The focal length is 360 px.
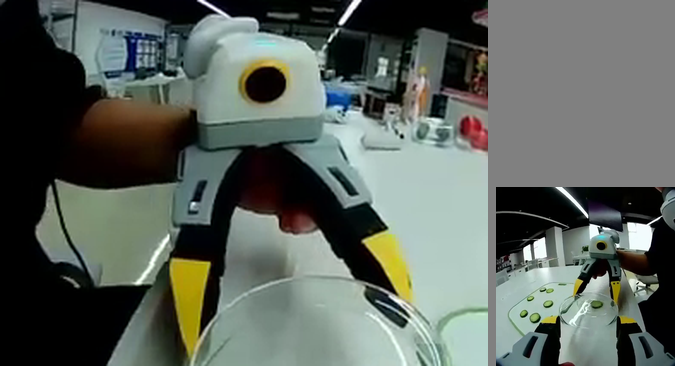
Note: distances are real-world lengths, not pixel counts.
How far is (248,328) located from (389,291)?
71 millimetres

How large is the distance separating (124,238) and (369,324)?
6.779 ft

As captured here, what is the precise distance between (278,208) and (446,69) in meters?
6.776

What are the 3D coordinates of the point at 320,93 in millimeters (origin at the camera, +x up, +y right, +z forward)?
(54, 43, 205)

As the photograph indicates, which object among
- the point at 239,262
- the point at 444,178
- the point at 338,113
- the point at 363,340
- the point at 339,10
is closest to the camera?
the point at 363,340

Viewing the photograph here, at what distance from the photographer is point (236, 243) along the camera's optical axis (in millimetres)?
327

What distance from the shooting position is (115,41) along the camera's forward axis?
6442 millimetres

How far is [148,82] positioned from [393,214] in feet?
21.470

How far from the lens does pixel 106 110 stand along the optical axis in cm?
36.7

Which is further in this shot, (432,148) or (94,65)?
(94,65)

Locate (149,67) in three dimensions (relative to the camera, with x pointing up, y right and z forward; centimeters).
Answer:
(245.3, -202.8, 714.7)

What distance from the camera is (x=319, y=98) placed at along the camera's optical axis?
0.674 feet

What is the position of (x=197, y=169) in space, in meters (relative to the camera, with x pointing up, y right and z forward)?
(0.008, -0.027, 0.213)

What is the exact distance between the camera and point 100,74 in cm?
626.2

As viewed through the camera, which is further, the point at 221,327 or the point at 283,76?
the point at 283,76

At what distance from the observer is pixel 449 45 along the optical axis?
18.096 ft

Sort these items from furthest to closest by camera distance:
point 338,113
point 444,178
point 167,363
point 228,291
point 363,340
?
point 338,113
point 444,178
point 228,291
point 167,363
point 363,340

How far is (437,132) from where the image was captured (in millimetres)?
907

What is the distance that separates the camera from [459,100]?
116.1cm

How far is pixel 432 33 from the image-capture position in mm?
5513

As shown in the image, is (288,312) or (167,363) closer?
(288,312)

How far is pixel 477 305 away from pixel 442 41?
6798 millimetres

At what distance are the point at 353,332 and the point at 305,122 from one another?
124 millimetres
